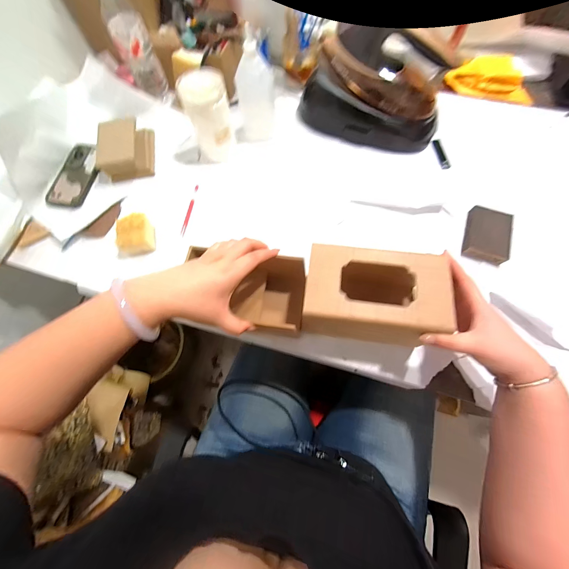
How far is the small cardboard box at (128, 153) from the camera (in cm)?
58.5
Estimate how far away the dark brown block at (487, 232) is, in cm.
48.7
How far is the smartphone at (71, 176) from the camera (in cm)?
58.8
